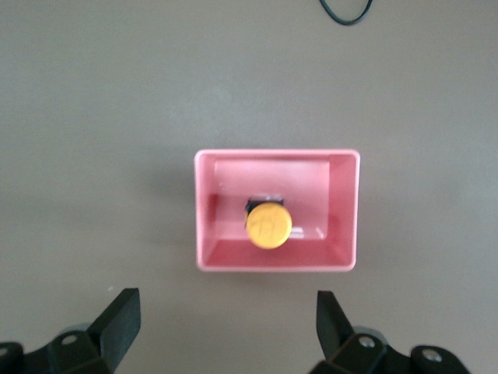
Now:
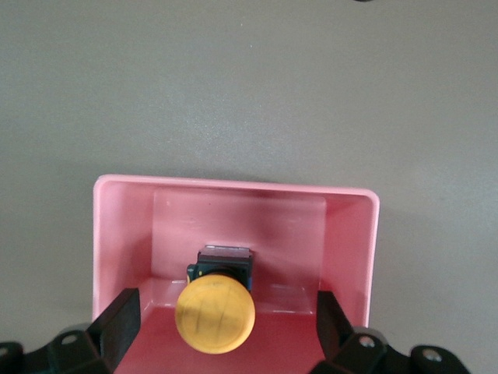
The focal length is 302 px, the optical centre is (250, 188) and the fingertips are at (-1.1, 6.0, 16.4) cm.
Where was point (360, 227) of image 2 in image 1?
[349, 175]
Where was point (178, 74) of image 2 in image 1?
[226, 82]
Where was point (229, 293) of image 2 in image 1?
[277, 211]
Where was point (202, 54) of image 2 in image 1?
[241, 68]
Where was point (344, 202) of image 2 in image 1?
[339, 161]
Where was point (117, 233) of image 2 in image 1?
[204, 186]
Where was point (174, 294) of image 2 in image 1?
[232, 229]
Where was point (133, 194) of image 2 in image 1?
[208, 163]
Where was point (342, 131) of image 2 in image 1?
[337, 114]
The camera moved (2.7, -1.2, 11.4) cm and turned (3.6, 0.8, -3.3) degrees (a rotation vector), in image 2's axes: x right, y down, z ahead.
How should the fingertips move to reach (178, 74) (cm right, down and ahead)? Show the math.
Same point in image 1: (226, 82)
Lens distortion: small
With the camera's turn undone = (226, 82) rotated by (-3.6, -0.8, 3.3) degrees = (228, 101)
Disparity in x = 228 - 178 = 50 px
Pixels from centre = 228 - 250 = -22 px
Depth = (focal length * move right - pixels from centre * move ahead) / disparity = (302 * 2.7 - (-22) * 11.4) / 50 = (815.4 - (-250.8)) / 50 = 1066.2 / 50 = 21.3 cm
Right of the camera = (x - centre x) * depth / focal length = (178 - 250) * 21.3 / 302 = -5.1 cm
Down from the camera = (y - centre y) * depth / focal length = (74 - 188) * 21.3 / 302 = -8.0 cm
From the fingertips = (right, down, depth) - fingertips = (-5.1, -8.0, 21.3) - (-1.1, 6.0, 16.4) = (-4.0, -14.0, 4.9) cm
If I closed now, would that point be between the fingertips? no
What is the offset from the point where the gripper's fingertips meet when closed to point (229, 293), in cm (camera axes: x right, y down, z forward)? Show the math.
Same point in image 1: (277, 211)
Lens distortion: small
With the camera's turn undone = (277, 211) rotated by (-3.6, -0.8, 3.3) degrees = (271, 232)
Disparity in y = 232 - 293 = -61 px
Pixels from centre = 232 - 188 = 44 px
Depth = (focal length * move down - pixels from centre * move ahead) / disparity = (302 * (-1.2) - 44 * 11.4) / (-61) = (-362.4 - 501.6) / (-61) = -864 / (-61) = 14.2 cm
Right of the camera = (x - centre x) * depth / focal length = (229 - 250) * 14.2 / 302 = -1.0 cm
Down from the camera = (y - centre y) * depth / focal length = (293 - 188) * 14.2 / 302 = 4.9 cm
From the fingertips = (right, down, depth) - fingertips = (-1.0, 4.9, 14.2) - (-1.1, 6.0, 16.4) = (0.1, -1.1, -2.2) cm
If I closed now, would that point be between the fingertips? maybe
